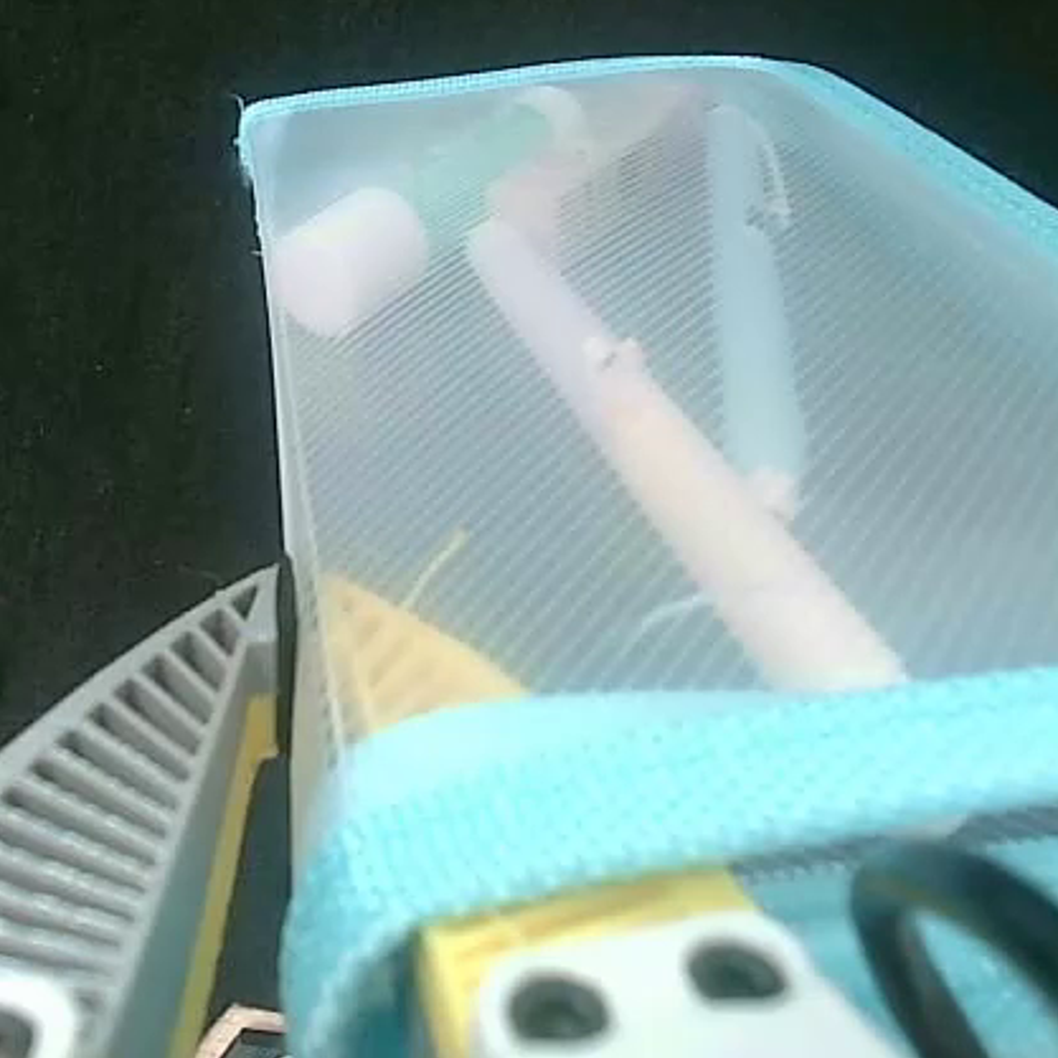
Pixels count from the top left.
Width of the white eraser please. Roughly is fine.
4cm

